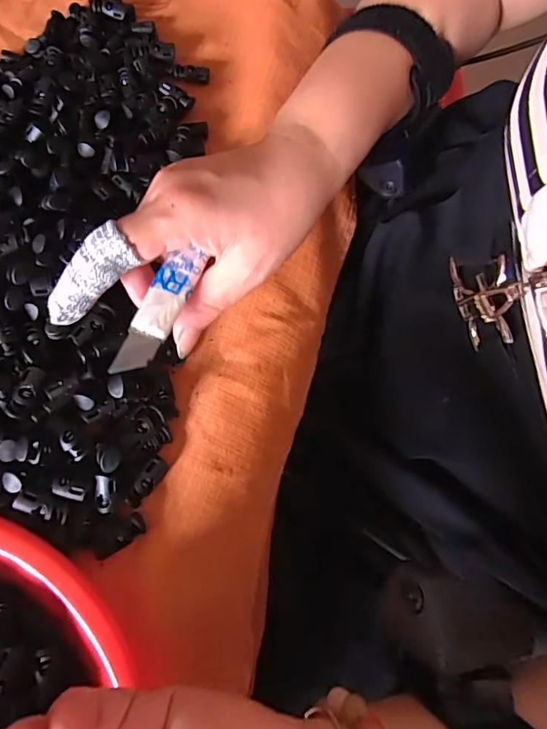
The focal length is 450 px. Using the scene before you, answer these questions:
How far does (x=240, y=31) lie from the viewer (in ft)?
1.061

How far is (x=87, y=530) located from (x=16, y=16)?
38.6cm

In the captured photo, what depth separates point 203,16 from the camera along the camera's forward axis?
0.321m

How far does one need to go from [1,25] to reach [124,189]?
0.200 m

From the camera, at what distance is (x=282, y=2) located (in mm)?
331

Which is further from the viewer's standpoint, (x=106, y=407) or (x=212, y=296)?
(x=106, y=407)

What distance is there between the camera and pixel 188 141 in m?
0.282

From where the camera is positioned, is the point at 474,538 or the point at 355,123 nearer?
the point at 355,123

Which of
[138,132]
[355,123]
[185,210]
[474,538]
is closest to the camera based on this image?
[185,210]

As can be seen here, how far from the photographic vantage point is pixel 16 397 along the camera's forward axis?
227 mm

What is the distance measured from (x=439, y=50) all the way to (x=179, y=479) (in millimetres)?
277

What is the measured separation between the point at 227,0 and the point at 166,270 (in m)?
0.279

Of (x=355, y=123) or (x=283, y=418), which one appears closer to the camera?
(x=355, y=123)

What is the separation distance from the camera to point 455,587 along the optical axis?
8.16 inches

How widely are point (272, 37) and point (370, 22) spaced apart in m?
0.127

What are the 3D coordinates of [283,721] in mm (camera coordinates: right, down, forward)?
(-1, 120, 189)

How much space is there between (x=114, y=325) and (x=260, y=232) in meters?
0.099

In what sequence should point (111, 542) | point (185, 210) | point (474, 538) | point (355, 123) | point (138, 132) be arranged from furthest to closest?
point (474, 538) → point (138, 132) → point (111, 542) → point (355, 123) → point (185, 210)

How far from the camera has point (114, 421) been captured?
0.817 feet

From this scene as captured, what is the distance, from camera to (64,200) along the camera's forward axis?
254mm

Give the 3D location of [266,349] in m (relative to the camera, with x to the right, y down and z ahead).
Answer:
(-0.008, -0.014, 0.281)

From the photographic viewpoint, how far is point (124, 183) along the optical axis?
0.869 ft

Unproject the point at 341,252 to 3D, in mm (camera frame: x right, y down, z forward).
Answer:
(45, -86, 327)
